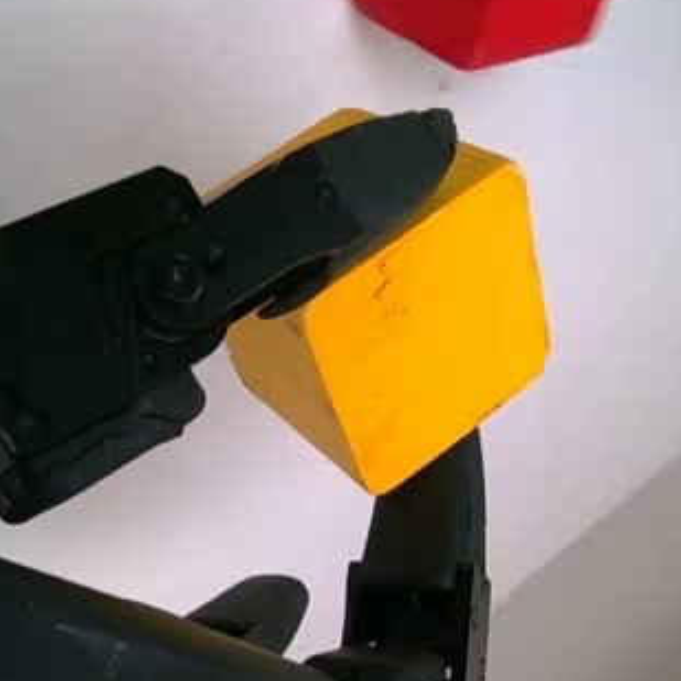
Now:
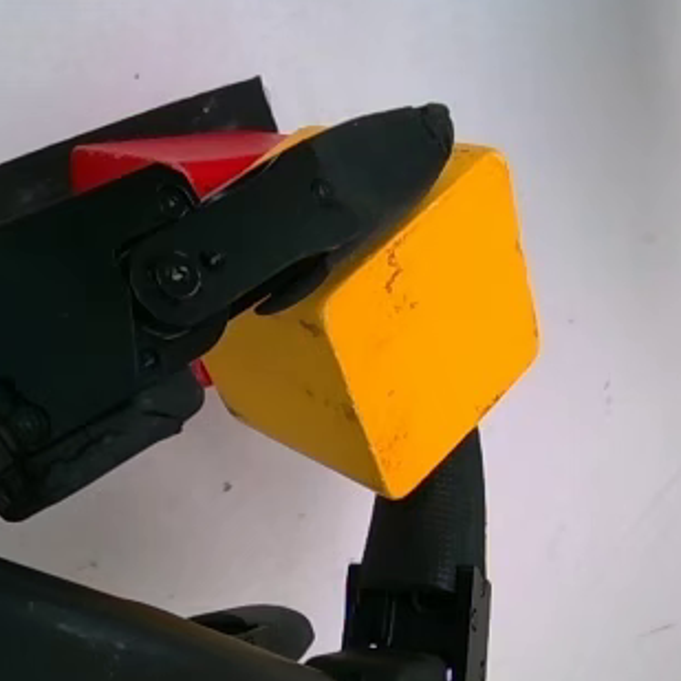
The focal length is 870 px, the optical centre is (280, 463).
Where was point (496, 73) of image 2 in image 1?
out of view
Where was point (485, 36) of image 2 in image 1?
out of view
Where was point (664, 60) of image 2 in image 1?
out of view
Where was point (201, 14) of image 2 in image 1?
out of view
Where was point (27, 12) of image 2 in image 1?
out of view
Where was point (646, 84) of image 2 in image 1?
out of view
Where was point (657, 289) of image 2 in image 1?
out of view
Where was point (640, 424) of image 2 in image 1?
out of view
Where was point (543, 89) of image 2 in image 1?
out of view
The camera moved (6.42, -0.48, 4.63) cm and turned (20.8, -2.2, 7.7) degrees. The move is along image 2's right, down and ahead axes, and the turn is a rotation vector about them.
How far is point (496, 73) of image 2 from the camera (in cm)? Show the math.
In image 1: out of view, so can't triangulate
Depth ≈ 28.1 cm
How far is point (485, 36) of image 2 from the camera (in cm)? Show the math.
In image 1: out of view, so can't triangulate
Depth ≈ 27.3 cm
